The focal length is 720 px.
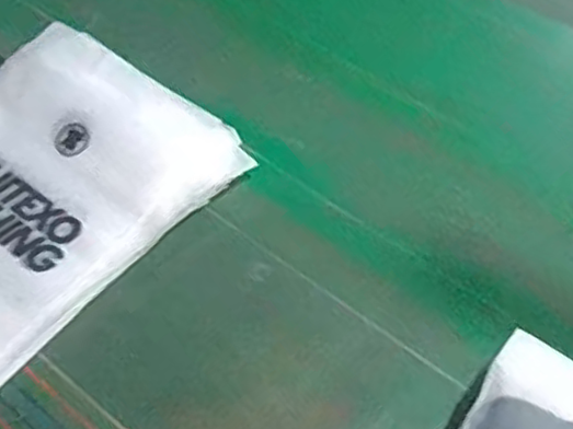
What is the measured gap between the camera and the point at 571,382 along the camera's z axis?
1.830 ft

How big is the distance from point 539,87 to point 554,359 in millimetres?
432

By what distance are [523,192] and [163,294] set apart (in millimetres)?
404

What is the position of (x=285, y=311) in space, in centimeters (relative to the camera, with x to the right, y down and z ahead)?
(-0.1, 9.2, 68.1)

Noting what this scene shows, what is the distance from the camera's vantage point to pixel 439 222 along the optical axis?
2.513 ft

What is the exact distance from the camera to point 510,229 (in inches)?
29.88

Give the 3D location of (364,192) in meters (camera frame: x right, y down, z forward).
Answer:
(0.086, -0.025, 0.790)

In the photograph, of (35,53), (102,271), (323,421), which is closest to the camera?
(323,421)

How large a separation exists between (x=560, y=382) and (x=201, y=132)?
0.420 m

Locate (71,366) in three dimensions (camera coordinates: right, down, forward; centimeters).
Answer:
(-19.4, 13.7, 65.5)

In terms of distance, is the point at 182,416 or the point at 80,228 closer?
the point at 182,416

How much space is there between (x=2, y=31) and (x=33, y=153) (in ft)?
1.150

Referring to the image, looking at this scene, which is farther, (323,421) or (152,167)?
(152,167)

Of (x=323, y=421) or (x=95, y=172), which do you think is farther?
(x=95, y=172)

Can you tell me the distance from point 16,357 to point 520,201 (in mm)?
533

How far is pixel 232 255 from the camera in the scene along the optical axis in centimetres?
71.7

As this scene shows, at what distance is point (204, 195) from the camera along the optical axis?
2.409 feet

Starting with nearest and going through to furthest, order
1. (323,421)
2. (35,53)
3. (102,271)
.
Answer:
(323,421) → (102,271) → (35,53)

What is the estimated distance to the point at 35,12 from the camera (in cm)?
107.0

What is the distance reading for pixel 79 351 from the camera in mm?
663

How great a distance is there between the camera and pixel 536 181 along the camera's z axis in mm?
793

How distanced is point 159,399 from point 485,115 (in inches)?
19.80

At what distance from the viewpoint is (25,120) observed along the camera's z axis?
78.9cm
